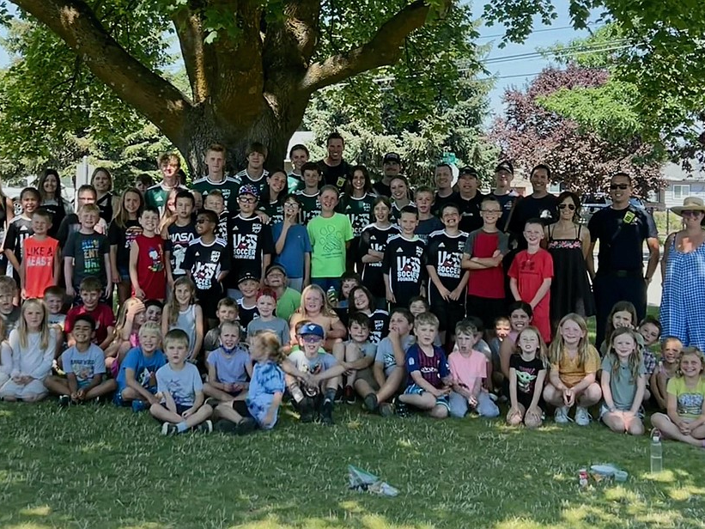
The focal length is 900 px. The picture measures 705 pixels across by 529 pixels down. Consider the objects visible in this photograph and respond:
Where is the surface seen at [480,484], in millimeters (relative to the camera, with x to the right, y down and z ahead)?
(789, 1362, 5652)

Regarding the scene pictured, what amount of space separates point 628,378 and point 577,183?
33.9m

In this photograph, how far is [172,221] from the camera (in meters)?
8.51

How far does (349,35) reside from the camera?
14.8 m

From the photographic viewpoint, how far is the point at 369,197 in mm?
9270

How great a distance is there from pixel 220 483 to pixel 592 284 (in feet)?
15.4

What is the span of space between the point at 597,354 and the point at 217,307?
3245 mm

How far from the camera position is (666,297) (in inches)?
325

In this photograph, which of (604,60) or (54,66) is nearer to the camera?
(54,66)

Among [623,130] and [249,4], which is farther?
[623,130]

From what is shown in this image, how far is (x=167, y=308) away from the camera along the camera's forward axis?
7.97 m

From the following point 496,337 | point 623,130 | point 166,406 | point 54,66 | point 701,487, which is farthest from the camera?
point 623,130

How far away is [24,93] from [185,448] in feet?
30.8

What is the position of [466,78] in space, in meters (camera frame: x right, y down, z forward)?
(4.48, -7.32, 35.96)

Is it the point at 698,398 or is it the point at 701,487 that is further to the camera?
the point at 698,398

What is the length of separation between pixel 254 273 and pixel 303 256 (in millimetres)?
495

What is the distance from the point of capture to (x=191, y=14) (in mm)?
9477

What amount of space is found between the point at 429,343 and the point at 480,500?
2.37 meters

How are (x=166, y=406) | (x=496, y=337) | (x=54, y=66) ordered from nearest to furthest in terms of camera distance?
(x=166, y=406) → (x=496, y=337) → (x=54, y=66)

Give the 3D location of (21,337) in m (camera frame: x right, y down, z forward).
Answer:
(-2.87, 0.63, 7.70)

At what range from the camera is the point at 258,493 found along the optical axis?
211 inches

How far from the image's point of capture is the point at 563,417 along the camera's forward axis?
24.4 ft

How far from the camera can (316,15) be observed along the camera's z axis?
11032mm
